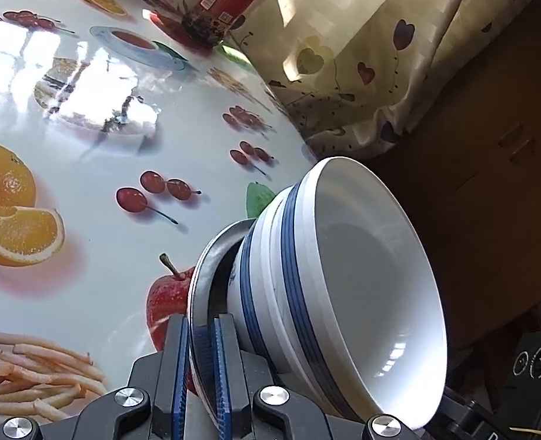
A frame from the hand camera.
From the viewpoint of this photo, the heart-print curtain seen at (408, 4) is 58.2 cm away.
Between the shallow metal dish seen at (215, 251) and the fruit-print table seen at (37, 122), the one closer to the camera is the shallow metal dish.
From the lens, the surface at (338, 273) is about 16.0 cm away.
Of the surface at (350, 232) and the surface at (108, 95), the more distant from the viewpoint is the surface at (108, 95).
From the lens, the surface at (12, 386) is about 9.8 cm away.
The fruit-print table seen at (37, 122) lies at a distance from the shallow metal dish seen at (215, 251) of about 13.7 cm.
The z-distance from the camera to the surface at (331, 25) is 57.9 cm.
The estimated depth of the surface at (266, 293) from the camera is 10.6 cm.
